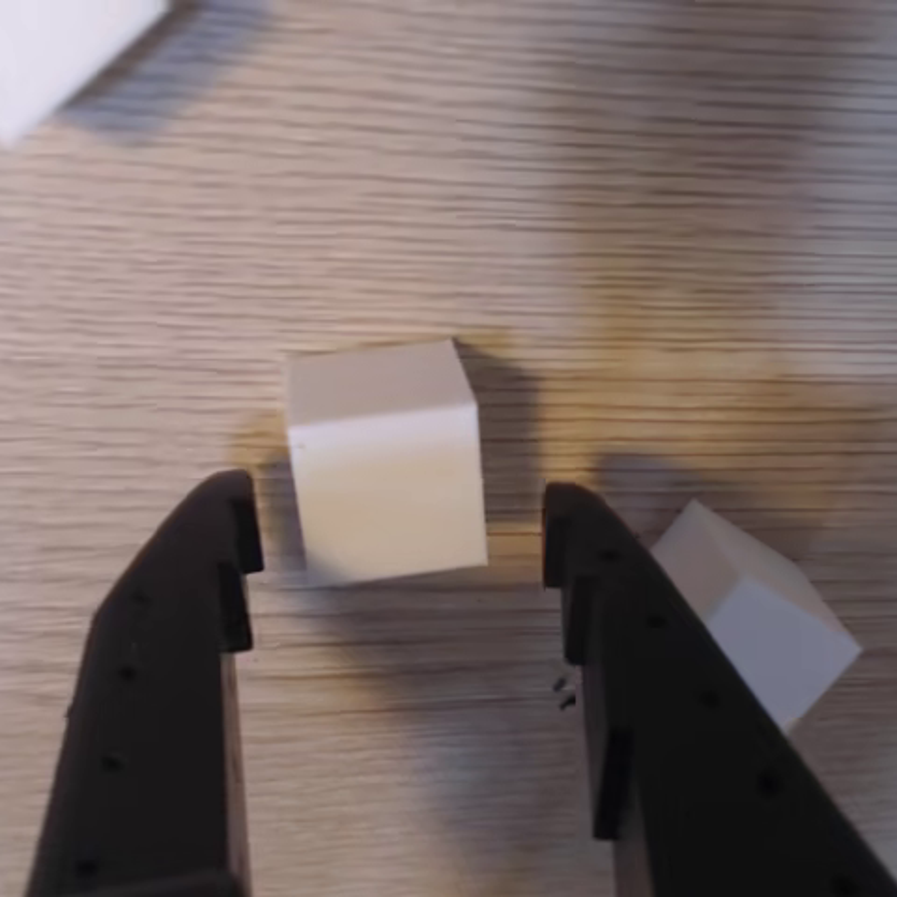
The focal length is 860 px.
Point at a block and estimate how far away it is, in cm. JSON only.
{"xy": [384, 428], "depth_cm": 11.2}
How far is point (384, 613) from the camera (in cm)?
15.0
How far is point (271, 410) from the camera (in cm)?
13.4
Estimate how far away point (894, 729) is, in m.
0.171
